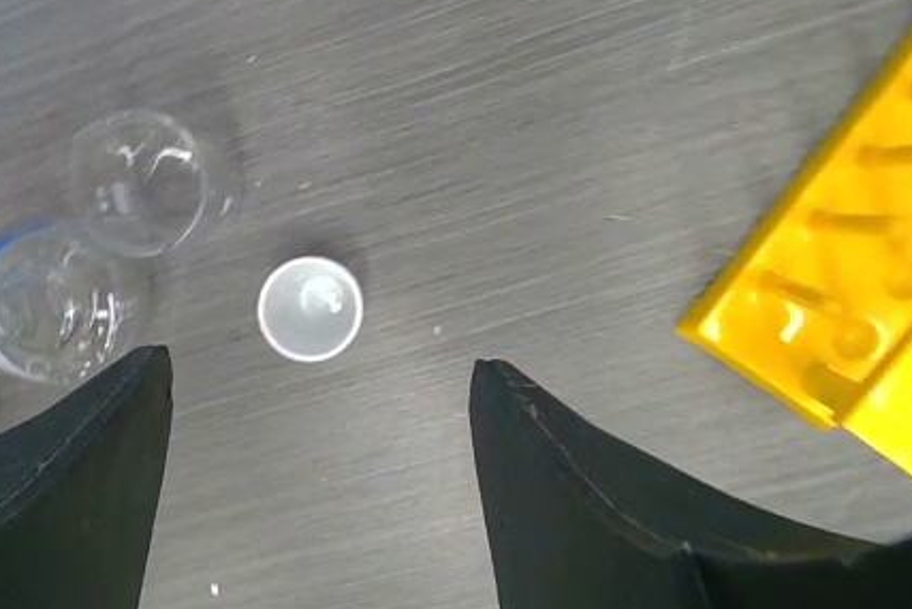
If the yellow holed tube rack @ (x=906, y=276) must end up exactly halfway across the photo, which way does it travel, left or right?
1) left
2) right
1)
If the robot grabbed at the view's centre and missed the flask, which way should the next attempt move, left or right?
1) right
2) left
2)
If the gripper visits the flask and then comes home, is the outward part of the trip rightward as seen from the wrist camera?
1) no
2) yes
1)
